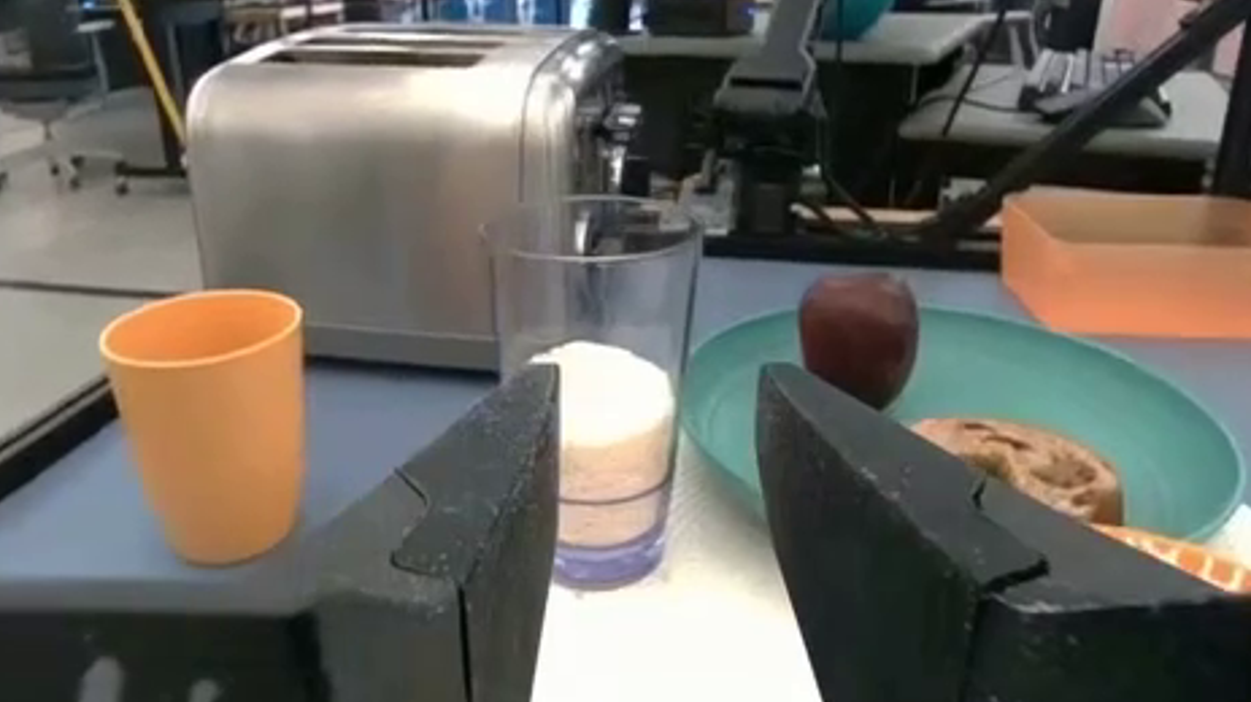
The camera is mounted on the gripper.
Pretend the robot grabs the dark red fruit at (860, 309) and brings it to the orange cup at (206, 463). Does the gripper carry it left or right in the frame? Answer: Left
Regarding the picture, is the dark red fruit at (860, 309) down or up from the orange cup at (206, 463)? Answer: Up
